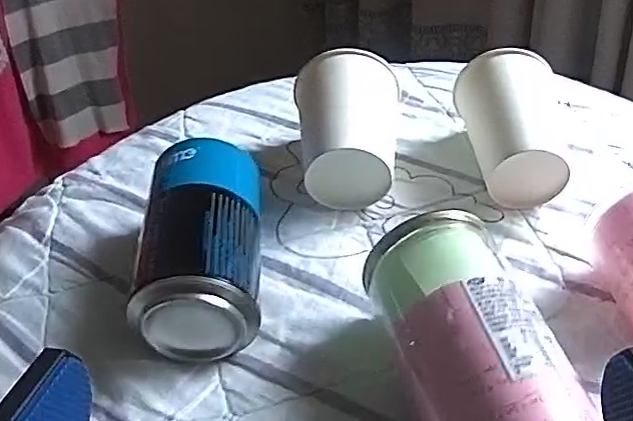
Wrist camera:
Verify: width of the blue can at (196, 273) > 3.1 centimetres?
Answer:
yes
